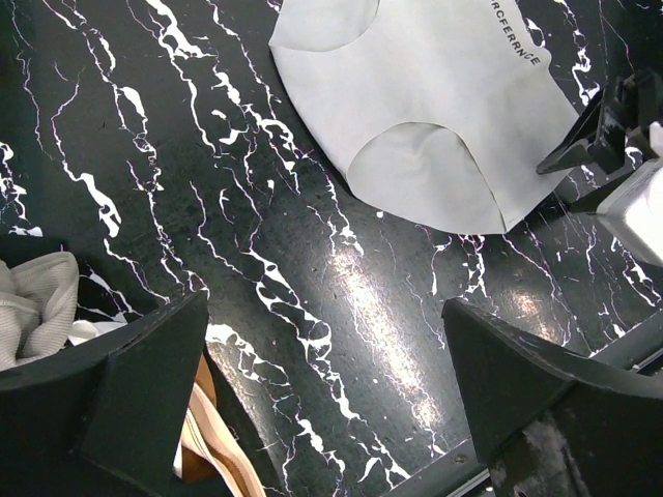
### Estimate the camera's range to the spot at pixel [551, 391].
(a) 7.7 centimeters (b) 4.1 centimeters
(a) 7.7 centimeters

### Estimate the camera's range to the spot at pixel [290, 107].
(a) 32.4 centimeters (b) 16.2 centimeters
(a) 32.4 centimeters

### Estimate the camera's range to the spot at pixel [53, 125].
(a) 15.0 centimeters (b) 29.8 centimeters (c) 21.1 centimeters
(b) 29.8 centimeters

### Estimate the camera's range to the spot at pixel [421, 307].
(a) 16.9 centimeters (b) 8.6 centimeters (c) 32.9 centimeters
(c) 32.9 centimeters

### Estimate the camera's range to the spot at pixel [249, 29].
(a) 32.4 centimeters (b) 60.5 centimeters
(a) 32.4 centimeters

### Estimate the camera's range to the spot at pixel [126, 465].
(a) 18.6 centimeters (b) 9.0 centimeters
(b) 9.0 centimeters

